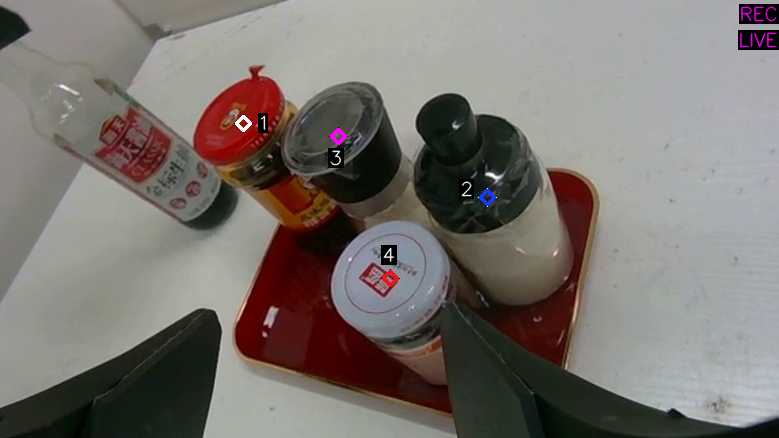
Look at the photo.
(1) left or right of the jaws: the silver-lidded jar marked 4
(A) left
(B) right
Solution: B
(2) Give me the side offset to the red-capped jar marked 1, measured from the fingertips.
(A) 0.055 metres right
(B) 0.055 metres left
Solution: B
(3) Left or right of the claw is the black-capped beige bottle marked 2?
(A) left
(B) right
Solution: B
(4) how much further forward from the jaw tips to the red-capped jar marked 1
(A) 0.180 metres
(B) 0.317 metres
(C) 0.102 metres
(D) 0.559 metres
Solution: A
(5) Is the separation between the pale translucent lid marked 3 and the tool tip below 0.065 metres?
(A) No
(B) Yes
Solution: A
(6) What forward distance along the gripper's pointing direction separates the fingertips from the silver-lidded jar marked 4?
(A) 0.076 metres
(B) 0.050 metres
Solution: A
